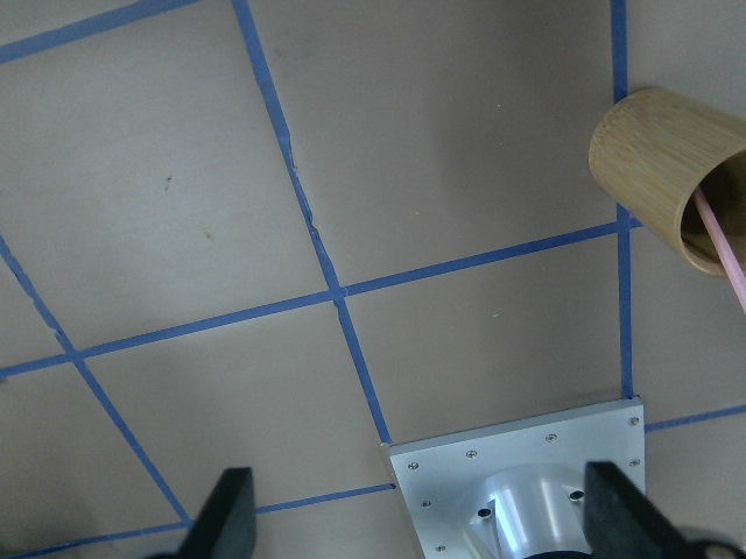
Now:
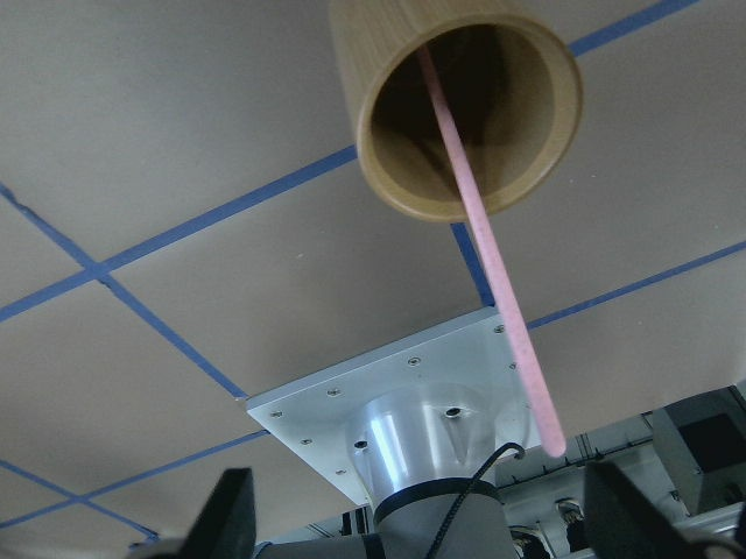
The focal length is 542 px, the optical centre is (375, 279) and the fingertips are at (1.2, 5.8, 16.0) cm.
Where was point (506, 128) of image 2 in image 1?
[741, 224]
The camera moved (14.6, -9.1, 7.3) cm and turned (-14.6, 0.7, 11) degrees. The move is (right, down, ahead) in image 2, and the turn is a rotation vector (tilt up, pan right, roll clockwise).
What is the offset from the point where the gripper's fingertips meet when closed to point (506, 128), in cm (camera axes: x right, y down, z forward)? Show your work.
Same point in image 1: (741, 224)
Lens distortion: small
With the camera's turn undone = (741, 224) rotated by (14.6, -0.7, -11) degrees = (728, 4)
Disparity in x = 728 - 506 = 222 px
Pixels from centre = 728 - 375 = 353 px
Depth = (focal length * move right - pixels from centre * move ahead) / disparity = (542 * 14.6 - 353 * 7.3) / 222 = (7913.2 - 2576.9) / 222 = 5336.3 / 222 = 24.0 cm
Right of the camera = (x - centre x) * depth / focal length = (506 - 375) * 24.0 / 542 = 5.8 cm
Down from the camera = (y - centre y) * depth / focal length = (128 - 279) * 24.0 / 542 = -6.7 cm
Offset = (right, down, depth) - fingertips = (5.8, -6.7, 24.0) - (1.2, 5.8, 16.0) = (4.6, -12.5, 8.0) cm
Would the fingertips close on that exact spot? no
